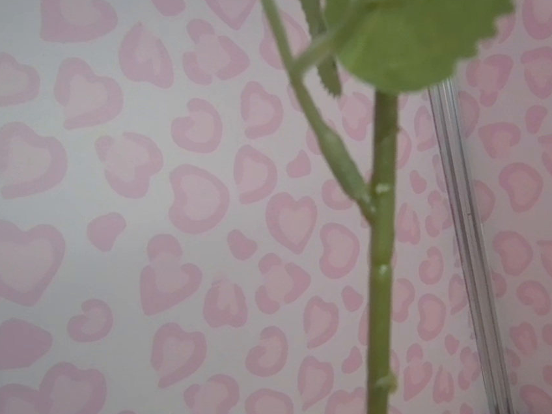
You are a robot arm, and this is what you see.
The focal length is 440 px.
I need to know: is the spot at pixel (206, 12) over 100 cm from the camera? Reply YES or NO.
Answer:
NO
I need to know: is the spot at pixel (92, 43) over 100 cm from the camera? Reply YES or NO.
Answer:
NO
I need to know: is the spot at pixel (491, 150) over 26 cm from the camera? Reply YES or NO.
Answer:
YES
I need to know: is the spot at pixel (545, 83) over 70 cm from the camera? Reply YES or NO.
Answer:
NO
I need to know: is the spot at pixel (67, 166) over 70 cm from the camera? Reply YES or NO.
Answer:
NO
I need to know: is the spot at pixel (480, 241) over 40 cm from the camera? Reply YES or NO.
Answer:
YES
